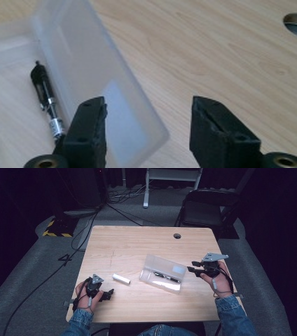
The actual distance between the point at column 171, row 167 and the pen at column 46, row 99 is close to 12 centimetres.
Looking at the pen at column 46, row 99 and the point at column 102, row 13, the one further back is the point at column 102, row 13.
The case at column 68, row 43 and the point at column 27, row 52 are 7 centimetres apart.
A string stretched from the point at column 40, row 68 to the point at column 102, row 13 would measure 12 centimetres.
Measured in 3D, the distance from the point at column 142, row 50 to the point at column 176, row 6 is 9 centimetres.
